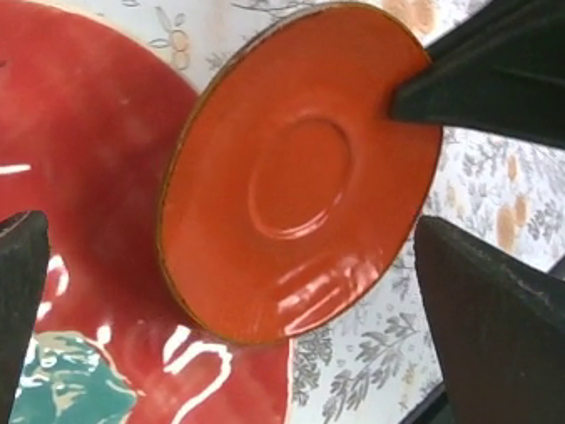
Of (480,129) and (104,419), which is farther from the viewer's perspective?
(480,129)

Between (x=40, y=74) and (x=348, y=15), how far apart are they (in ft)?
0.30

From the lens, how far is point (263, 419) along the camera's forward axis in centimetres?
25.0

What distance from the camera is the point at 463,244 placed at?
0.12 meters

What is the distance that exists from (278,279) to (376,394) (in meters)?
0.18

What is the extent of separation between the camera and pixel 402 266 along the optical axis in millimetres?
411

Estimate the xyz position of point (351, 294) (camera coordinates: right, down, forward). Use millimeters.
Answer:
(25, 30, 251)

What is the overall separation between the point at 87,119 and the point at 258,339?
0.301 ft

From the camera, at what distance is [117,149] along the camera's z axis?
20.7 centimetres

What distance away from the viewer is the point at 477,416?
11.7 centimetres

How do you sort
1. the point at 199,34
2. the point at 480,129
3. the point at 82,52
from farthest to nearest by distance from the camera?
the point at 199,34
the point at 480,129
the point at 82,52

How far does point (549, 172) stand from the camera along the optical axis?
0.65 metres

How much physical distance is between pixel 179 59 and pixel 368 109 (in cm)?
8.7

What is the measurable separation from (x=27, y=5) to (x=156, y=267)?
96mm

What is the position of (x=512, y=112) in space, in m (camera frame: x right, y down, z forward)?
(0.080, -0.035, 0.233)

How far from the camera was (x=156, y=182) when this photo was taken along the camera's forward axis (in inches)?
8.67

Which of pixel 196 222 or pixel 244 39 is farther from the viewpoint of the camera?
pixel 244 39

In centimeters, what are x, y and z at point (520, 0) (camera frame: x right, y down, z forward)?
(7.9, -7.1, 21.8)

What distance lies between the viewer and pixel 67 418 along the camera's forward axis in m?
0.20

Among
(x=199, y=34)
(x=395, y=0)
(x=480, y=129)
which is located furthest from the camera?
(x=395, y=0)

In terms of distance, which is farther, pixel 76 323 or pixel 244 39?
pixel 244 39

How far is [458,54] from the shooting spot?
220 mm

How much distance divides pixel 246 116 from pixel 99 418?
10.5cm
